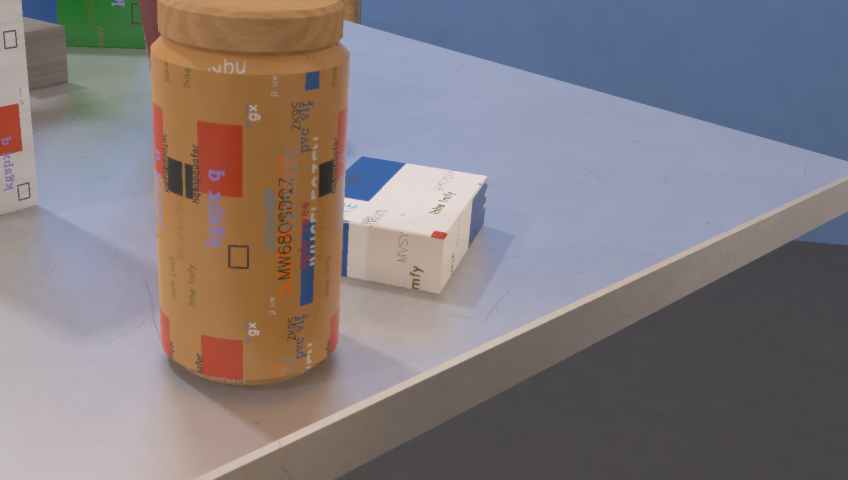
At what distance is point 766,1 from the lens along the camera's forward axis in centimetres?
282.7

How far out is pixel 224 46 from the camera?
340 mm

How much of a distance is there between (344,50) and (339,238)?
71 mm

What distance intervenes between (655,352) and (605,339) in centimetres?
11.9

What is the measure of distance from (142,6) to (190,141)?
1.038ft

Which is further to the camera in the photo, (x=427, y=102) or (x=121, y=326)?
(x=427, y=102)

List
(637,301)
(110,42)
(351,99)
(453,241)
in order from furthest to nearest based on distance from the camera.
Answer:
(110,42) > (351,99) > (637,301) > (453,241)

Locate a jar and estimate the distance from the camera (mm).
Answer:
(249,184), 356 mm

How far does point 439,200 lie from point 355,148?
170mm

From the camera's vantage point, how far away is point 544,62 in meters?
2.945

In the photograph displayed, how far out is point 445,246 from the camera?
0.472 m

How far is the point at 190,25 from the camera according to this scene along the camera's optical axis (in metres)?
0.341

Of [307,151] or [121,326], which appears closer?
[307,151]

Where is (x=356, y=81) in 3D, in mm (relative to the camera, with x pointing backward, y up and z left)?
(-822, 126, 54)

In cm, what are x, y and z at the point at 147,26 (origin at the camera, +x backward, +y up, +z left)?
(-63.9, 13.2, 17.1)

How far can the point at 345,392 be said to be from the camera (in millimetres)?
395

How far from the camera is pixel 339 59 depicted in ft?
1.193

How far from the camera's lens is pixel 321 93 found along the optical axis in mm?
356
